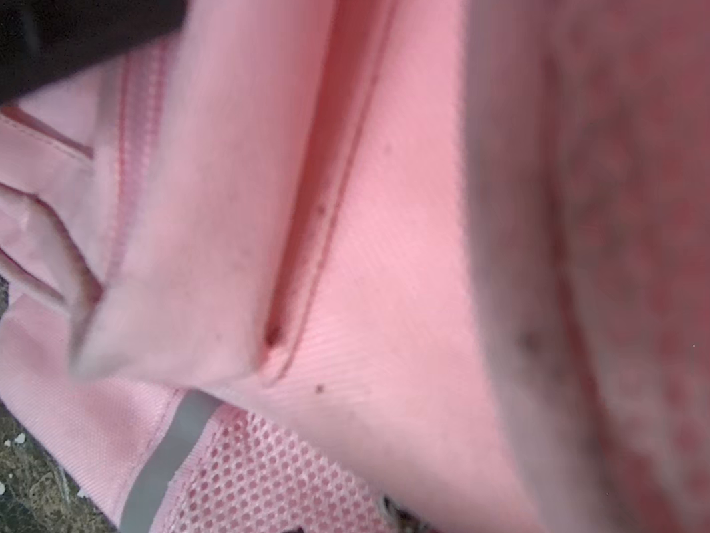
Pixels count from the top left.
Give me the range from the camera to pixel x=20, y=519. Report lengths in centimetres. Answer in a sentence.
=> That's 24.9 cm.
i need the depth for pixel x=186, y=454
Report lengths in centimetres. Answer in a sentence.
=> Its depth is about 13.5 cm.
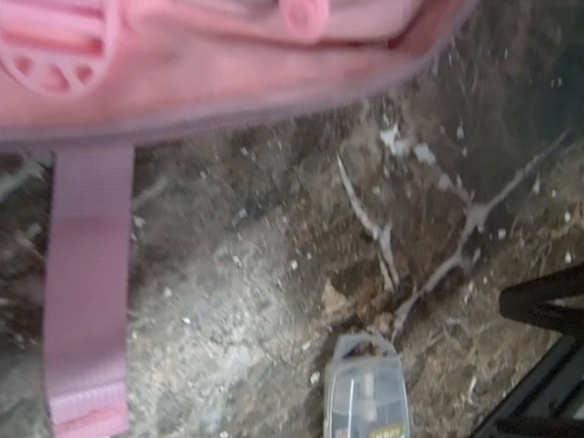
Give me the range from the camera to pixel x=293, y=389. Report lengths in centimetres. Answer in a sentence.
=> That's 19.2 cm.
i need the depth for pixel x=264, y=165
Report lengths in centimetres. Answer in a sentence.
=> Its depth is about 18.0 cm.
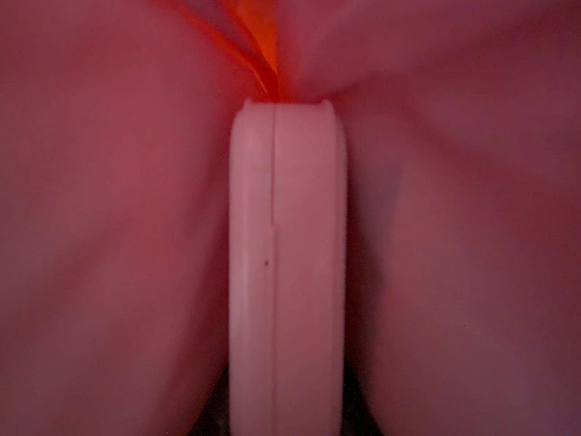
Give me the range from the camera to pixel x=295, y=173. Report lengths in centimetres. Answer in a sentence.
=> That's 5.5 cm.
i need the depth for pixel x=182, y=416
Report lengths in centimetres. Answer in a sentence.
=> Its depth is about 6.3 cm.
